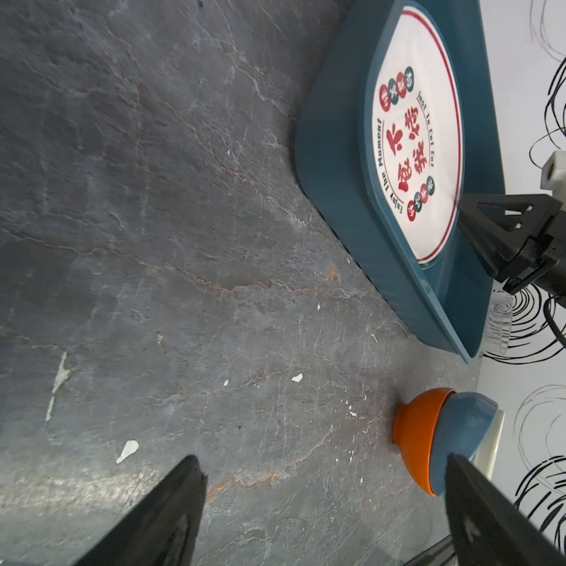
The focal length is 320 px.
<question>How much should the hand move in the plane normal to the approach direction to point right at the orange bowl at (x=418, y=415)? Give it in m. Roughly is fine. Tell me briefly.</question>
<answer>Shift 0.11 metres right and 0.19 metres down.</answer>
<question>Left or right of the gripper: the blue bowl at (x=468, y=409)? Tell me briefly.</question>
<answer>Should be right.</answer>
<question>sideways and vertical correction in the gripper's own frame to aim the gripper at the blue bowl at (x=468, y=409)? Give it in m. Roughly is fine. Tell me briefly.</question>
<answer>Shift 0.15 metres right and 0.17 metres down.</answer>
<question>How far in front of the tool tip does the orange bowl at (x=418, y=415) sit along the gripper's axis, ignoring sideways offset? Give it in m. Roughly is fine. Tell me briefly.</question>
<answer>About 0.19 metres, forward only.</answer>
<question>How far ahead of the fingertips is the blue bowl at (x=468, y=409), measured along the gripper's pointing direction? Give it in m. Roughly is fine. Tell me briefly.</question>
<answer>I'd say 0.18 metres.</answer>
